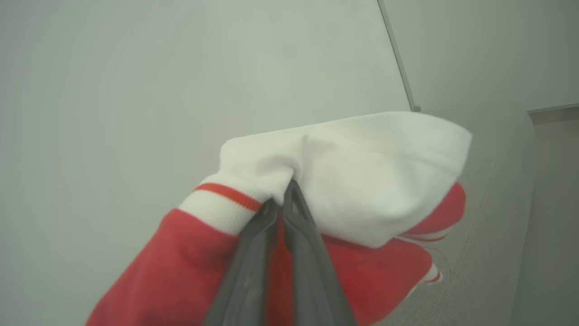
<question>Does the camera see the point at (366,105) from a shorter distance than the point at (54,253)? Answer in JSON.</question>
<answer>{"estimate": false}</answer>
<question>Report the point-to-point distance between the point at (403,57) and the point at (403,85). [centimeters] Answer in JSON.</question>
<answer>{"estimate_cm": 14.8}</answer>
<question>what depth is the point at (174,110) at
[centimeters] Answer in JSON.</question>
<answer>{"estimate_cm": 59.1}</answer>
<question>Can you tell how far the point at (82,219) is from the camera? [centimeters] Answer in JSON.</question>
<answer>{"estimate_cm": 48.2}</answer>
